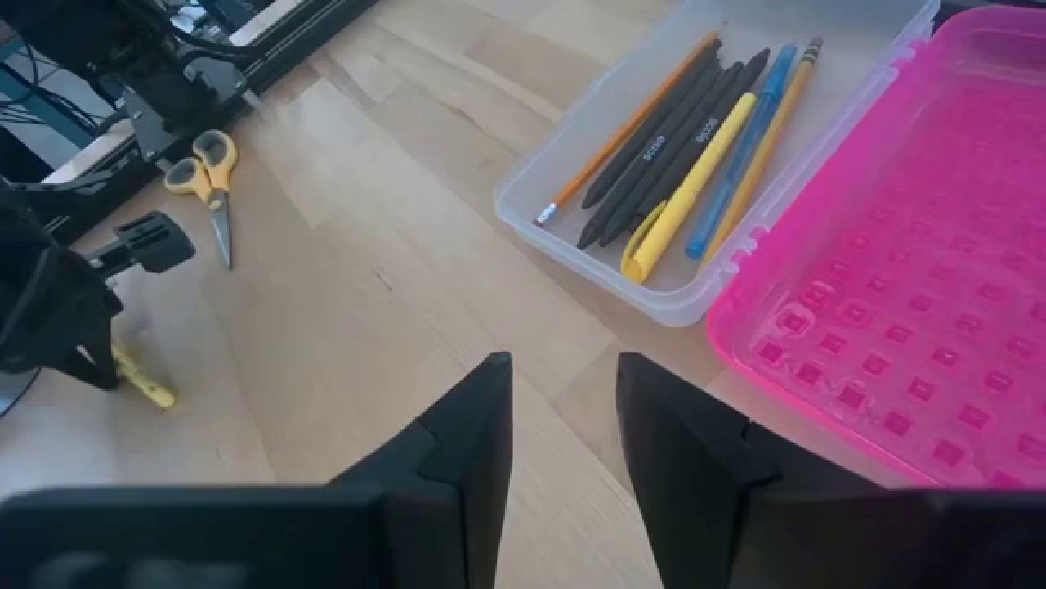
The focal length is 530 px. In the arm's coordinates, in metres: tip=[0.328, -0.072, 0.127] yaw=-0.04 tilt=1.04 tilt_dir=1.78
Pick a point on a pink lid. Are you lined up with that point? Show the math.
Pink lid: pixel (883, 311)
Spot straight below the gripper: (675, 522)
Offset right in the picture ≈ 0.098 m
Offset up in the picture ≈ 0.074 m
Picture right, in the arm's axes = (cos(yaw), sin(yaw)) = (cos(-0.04), sin(-0.04)) = (0.999, -0.040)
Picture up, in the arm's axes = (-sin(yaw), cos(yaw)) = (0.040, 0.999)
Move = offset right * picture right + offset up * picture up = 0.098 * (0.999, -0.040) + 0.074 * (0.040, 0.999) = (0.101, 0.070) m
Goal = tip + move = (0.328, -0.072) + (0.101, 0.070) = (0.429, -0.002) m
Length of the move = sqrt(0.101^2 + 0.070^2) = 0.123 m
Lined up (within 0.02 m)? 0.123 >= 0.02, so no
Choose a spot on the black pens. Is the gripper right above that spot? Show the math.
Black pens: pixel (662, 139)
Spot straight below the gripper: (675, 522)
Offset right in the picture ≈ 0.029 m, ignoring height (the point only appears left of the landing spot because of the viewpoint)
Offset up in the picture ≈ 0.203 m
Picture right, in the arm's axes = (cos(yaw), sin(yaw)) = (cos(-0.04), sin(-0.04)) = (0.999, -0.040)
Picture up, in the arm's axes = (-sin(yaw), cos(yaw)) = (0.040, 0.999)
Move = offset right * picture right + offset up * picture up = 0.029 * (0.999, -0.040) + 0.203 * (0.040, 0.999) = (0.037, 0.202) m
Goal = tip + move = (0.328, -0.072) + (0.037, 0.202) = (0.365, 0.130) m
Length of the move = sqrt(0.037^2 + 0.202^2) = 0.205 m
Lined up (within 0.02 m)? 0.205 >= 0.02, so no
